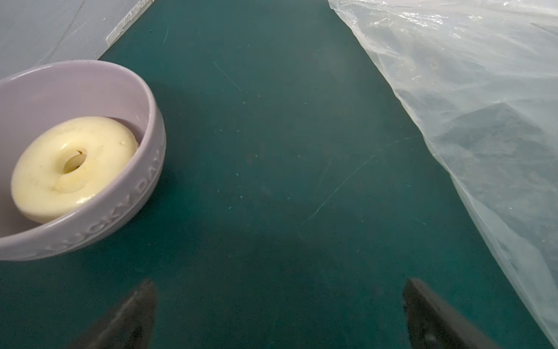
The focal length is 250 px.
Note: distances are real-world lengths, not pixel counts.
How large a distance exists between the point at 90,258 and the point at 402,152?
0.779ft

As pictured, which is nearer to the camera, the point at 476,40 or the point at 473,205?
the point at 473,205

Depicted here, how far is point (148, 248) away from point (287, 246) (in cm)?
9.1

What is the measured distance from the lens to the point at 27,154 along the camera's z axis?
15.5 centimetres

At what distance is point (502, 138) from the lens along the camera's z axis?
209 mm

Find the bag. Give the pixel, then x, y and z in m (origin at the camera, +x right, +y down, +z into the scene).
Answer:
(505, 133), at (0.195, -0.034, 0.212)

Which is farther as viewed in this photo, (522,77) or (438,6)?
(438,6)

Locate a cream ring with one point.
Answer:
(73,167)

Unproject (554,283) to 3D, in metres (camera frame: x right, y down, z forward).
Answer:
(0.167, 0.061, 0.154)

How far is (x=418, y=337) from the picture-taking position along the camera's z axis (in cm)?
9.1

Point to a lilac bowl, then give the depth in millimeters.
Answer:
[154, 125], 146 millimeters

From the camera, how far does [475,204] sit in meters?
0.18

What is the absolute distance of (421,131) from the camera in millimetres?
218

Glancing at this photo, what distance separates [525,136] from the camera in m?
0.21

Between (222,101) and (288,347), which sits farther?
(222,101)

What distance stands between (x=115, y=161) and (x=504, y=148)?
0.29 metres

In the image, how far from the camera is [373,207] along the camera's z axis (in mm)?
181

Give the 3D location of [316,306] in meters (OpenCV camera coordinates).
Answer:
(0.022, 0.071, 0.150)

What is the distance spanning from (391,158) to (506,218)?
8.3 cm

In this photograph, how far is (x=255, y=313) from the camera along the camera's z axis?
14.7 centimetres
